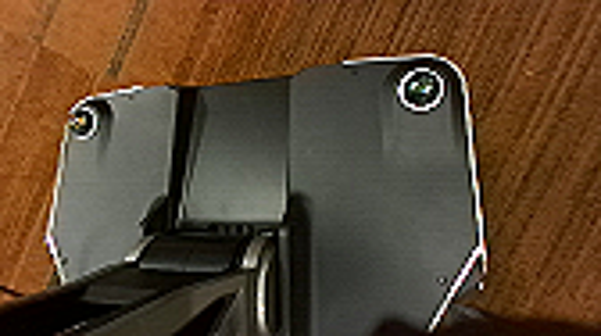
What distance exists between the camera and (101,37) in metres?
0.905

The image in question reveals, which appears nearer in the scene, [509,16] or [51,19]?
[509,16]

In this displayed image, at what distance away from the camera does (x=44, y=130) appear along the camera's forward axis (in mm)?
930

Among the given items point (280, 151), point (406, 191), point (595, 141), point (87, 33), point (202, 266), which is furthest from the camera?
point (87, 33)

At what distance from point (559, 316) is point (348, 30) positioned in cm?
68.2

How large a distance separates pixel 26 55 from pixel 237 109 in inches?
36.24

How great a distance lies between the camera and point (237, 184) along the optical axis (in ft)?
1.591

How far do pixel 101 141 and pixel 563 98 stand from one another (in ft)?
2.694

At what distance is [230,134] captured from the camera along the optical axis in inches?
19.48

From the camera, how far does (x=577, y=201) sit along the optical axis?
0.577 metres

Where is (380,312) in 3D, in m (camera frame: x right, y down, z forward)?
(0.096, 0.173, 0.384)

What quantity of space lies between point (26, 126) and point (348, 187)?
3.389 feet

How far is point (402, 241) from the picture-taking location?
0.392 m

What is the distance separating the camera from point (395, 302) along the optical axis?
382mm

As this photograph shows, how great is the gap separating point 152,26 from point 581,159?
1011 mm

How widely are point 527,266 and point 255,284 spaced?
542 millimetres

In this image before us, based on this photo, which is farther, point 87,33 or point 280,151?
point 87,33

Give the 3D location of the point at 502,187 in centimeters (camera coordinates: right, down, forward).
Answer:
(37.9, 3.7, 60.4)

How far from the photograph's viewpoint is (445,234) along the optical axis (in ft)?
1.241

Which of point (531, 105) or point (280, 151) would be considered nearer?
point (280, 151)

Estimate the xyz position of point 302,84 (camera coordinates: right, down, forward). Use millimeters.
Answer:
(4, -116, 447)

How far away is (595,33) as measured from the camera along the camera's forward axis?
1.938 feet

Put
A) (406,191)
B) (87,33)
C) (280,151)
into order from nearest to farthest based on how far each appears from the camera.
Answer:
(406,191), (280,151), (87,33)
